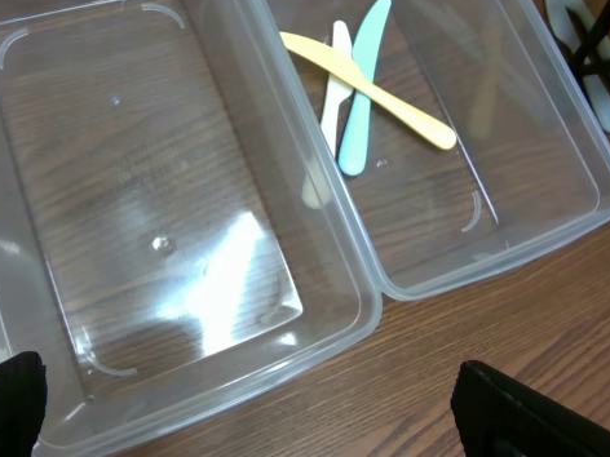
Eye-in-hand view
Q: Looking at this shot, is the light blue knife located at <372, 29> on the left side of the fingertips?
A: No
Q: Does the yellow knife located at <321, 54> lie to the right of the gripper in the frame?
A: Yes
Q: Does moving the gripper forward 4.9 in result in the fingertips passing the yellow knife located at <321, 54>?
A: No
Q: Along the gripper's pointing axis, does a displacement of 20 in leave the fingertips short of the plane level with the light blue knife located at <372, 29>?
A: No
